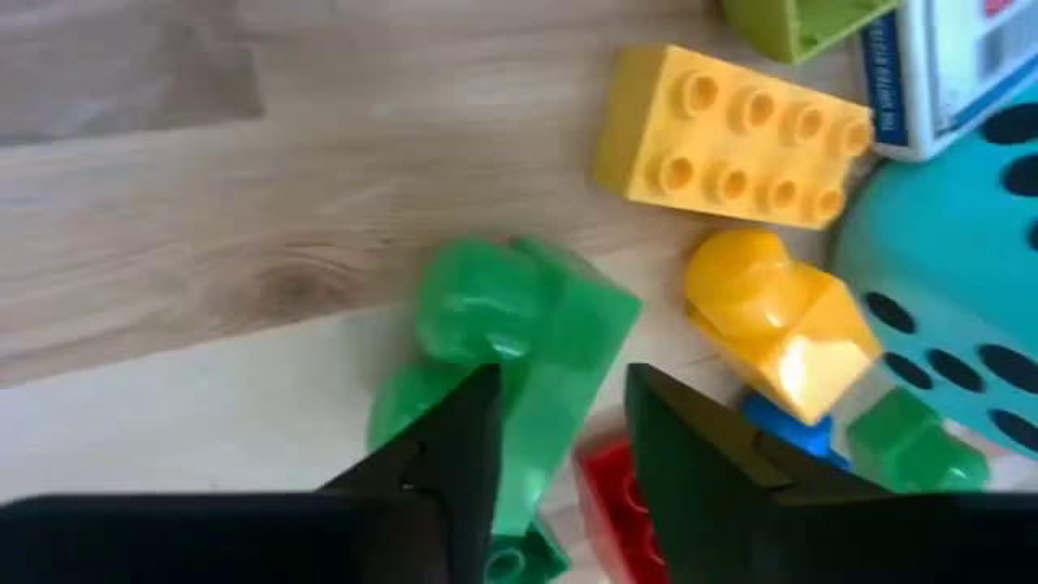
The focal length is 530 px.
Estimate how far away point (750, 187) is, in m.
0.120
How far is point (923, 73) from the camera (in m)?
0.133
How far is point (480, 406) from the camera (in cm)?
8.3
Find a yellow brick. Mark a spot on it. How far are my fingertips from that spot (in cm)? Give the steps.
Where the fingertips would meet: at (571, 388), depth ≈ 11.0 cm
Yellow brick: at (725, 143), depth ≈ 11.7 cm
Ahead = object depth - fingertip depth = 11.7 - 11.0 = 0.7 cm
Right of the fingertips ≈ 3.5 cm
Down from the fingertips ≈ -5.3 cm
Distance = √(ahead² + right² + down²) = √(0.7² + 3.5² + (-5.3)²) = 6.4 cm
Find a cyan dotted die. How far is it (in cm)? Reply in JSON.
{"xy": [938, 237], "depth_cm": 13.7}
